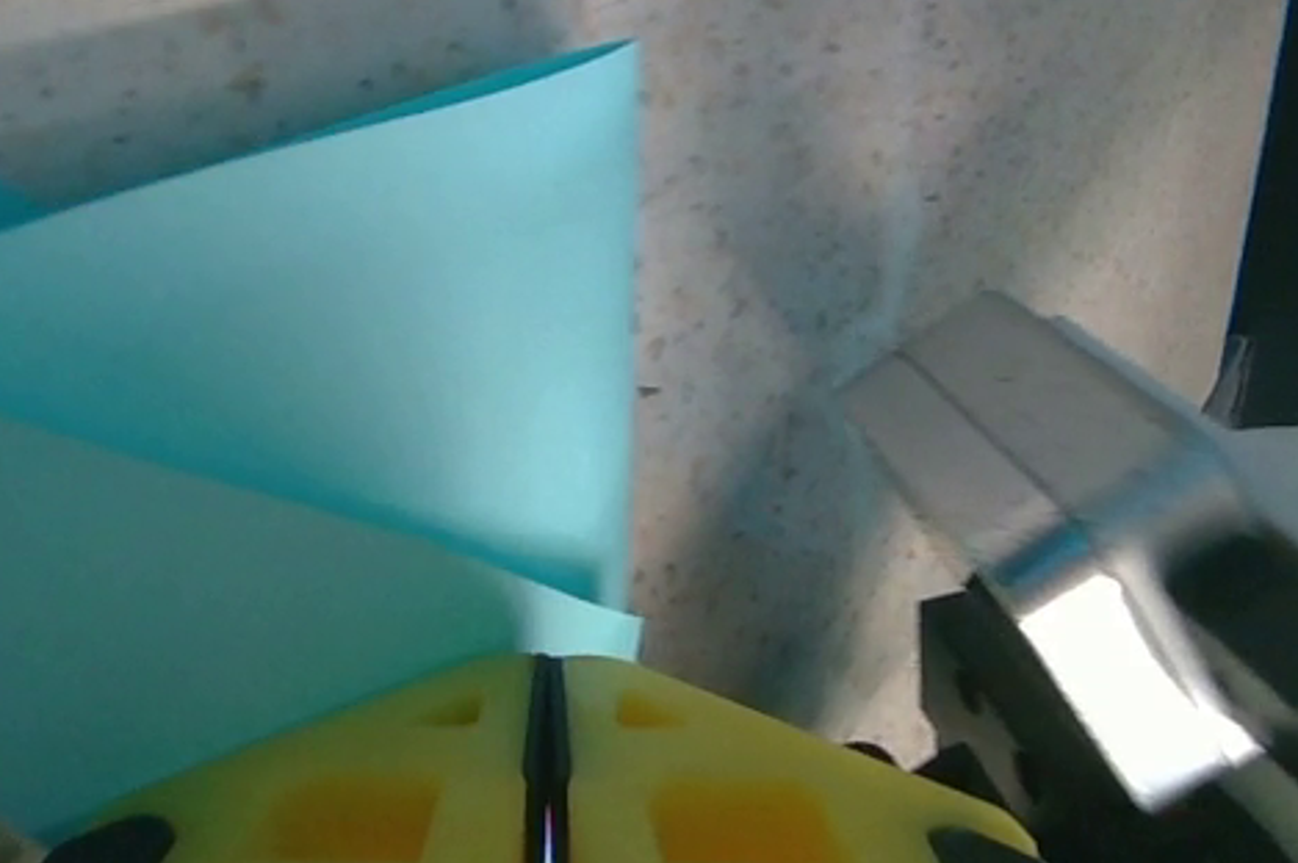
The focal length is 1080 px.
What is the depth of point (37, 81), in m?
0.068
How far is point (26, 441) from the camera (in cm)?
6.2
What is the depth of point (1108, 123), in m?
0.272
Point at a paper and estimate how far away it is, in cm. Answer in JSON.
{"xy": [56, 618], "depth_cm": 6.5}
